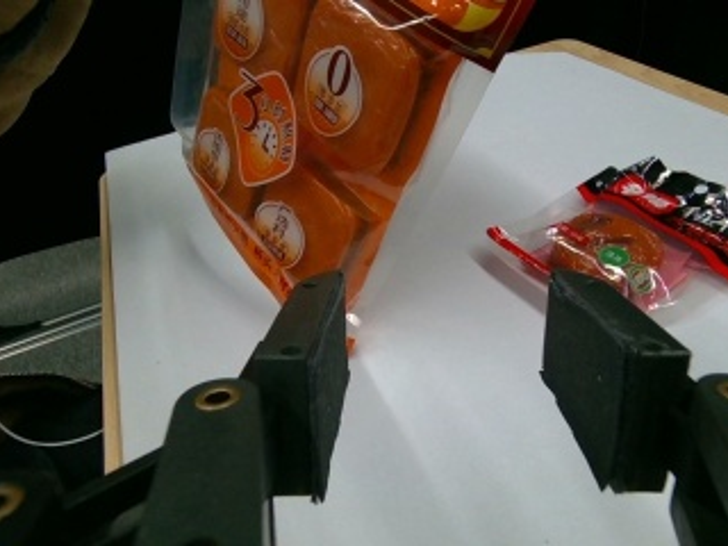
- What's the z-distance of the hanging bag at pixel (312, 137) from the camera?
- ~0.232 metres
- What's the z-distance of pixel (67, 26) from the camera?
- ~0.318 metres
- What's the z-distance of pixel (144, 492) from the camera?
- ~0.068 metres
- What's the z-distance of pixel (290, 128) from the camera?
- ~0.242 metres
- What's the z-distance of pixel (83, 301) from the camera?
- ~1.422 metres
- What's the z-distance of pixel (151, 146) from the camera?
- ~0.502 metres
